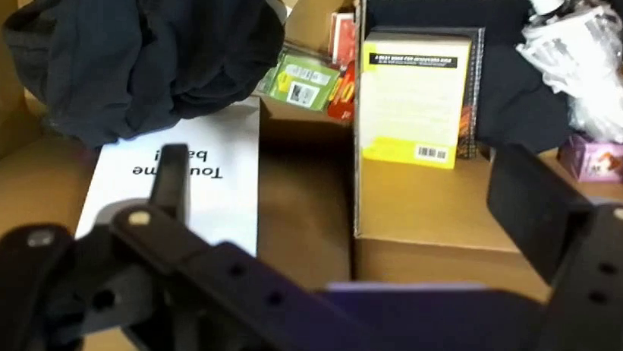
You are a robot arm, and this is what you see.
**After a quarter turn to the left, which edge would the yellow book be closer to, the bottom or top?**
Top

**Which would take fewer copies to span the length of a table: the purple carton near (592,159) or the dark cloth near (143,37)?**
The dark cloth

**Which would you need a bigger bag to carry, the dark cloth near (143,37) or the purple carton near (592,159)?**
The dark cloth

